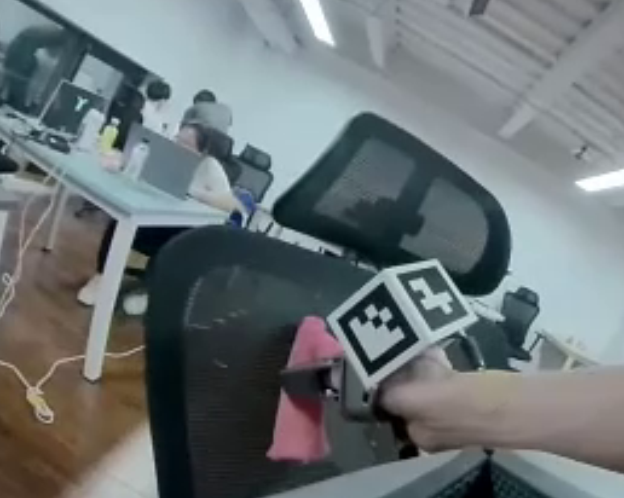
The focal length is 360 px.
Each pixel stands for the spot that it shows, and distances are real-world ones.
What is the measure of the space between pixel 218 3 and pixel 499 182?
3.794 meters

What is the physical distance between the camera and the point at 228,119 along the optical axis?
3578 millimetres

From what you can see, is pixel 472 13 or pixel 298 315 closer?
pixel 298 315

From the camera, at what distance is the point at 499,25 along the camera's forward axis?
2498mm

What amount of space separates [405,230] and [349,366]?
21.7 cm

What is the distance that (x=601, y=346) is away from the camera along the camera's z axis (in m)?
3.383

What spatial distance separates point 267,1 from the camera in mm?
3570

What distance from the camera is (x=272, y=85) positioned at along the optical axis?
4.640 m

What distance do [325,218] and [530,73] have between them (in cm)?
349.4

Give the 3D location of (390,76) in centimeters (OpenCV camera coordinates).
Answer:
(81.3, -210.6, 427.2)

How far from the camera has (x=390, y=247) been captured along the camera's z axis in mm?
454

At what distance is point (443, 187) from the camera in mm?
442

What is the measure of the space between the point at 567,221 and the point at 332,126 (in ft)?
10.072

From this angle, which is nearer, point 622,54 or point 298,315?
point 298,315

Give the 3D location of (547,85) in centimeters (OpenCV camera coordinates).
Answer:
(187.3, -149.4, 257.8)

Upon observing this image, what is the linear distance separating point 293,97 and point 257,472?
468.3 cm

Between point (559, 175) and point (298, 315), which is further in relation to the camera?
point (559, 175)

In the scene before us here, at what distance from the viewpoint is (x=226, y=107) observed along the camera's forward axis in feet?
11.873

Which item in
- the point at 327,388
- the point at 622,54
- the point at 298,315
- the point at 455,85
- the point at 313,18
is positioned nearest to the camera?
the point at 327,388

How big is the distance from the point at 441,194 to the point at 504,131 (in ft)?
13.334

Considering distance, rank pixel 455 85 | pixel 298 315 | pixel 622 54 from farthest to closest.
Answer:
pixel 455 85 → pixel 622 54 → pixel 298 315

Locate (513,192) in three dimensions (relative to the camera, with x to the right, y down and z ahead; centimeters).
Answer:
(228.5, -72.5, 383.6)

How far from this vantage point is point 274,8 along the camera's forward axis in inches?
146.71
